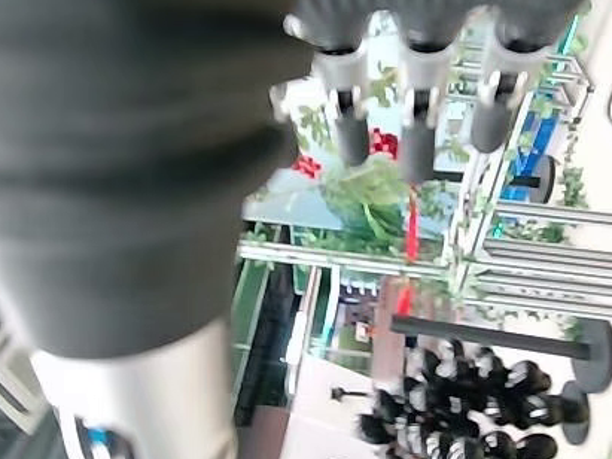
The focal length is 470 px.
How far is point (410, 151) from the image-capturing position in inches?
7.51

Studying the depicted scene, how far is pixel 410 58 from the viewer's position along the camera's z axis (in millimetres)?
142

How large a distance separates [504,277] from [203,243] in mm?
1135

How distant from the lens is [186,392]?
80mm

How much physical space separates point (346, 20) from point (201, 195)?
60 mm

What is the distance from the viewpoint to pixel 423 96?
0.160 metres

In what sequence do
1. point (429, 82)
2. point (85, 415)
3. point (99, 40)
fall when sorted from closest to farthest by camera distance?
point (99, 40), point (85, 415), point (429, 82)

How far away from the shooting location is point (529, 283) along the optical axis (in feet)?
3.542

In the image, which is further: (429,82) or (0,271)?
(429,82)

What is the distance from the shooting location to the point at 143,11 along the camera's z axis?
51 mm

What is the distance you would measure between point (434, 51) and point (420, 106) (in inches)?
1.44

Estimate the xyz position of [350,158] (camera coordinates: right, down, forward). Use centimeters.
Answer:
(1.8, -2.9, 19.3)

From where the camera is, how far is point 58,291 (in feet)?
0.211

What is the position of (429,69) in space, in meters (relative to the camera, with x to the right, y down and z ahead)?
(0.037, -0.048, 0.144)

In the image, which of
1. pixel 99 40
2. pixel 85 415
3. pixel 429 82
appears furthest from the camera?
pixel 429 82

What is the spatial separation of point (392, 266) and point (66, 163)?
3.666ft

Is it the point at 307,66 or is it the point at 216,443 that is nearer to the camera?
the point at 307,66

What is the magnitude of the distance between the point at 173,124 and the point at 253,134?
0.012 m

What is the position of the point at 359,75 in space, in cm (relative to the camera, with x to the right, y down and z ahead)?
(1.7, -4.8, 15.0)

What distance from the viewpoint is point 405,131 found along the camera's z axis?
7.18 inches

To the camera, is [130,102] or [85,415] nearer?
[130,102]

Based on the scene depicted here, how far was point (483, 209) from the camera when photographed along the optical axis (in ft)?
3.120
